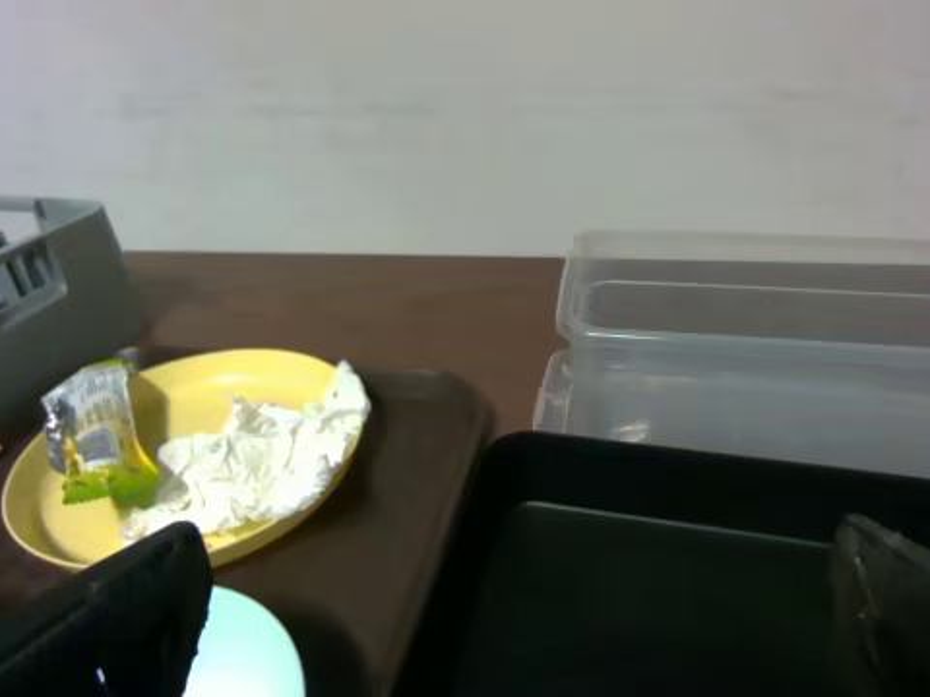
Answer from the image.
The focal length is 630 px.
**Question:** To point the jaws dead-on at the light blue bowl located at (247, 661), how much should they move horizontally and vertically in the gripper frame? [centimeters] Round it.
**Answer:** Left by 10cm, down by 13cm.

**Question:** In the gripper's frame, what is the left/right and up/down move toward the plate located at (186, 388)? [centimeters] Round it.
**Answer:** Left by 21cm, down by 13cm.

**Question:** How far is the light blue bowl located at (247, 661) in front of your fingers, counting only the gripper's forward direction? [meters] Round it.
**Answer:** 0.09m.

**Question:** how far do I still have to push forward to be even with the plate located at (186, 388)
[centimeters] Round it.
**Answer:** 29cm.

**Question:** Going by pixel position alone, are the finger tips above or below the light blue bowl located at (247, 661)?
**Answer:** Above.

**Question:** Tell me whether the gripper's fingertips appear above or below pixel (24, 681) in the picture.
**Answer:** Above.

